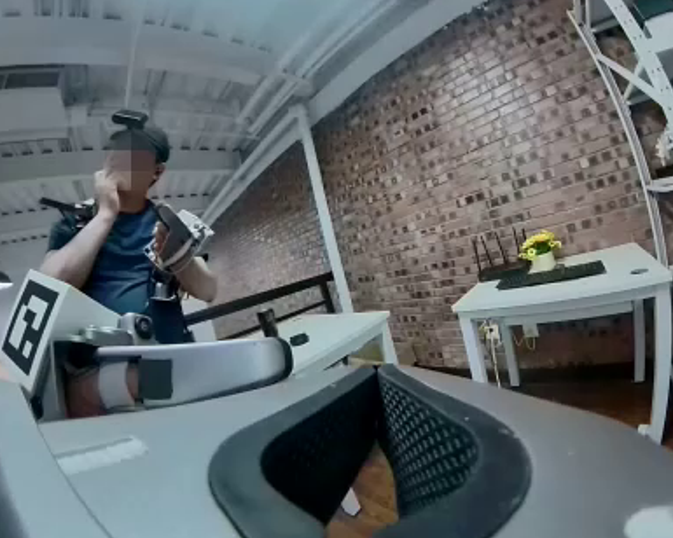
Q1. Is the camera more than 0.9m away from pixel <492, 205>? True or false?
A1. true

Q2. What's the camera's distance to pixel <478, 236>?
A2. 1.43m from the camera.

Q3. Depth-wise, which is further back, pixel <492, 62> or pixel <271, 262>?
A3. Pixel <271, 262> is the more distant one.

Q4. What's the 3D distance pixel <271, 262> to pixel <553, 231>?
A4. About 3.02m apart.

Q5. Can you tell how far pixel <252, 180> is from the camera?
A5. 3.41m.

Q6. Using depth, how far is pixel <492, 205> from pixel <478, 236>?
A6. It comes to 0.21m.

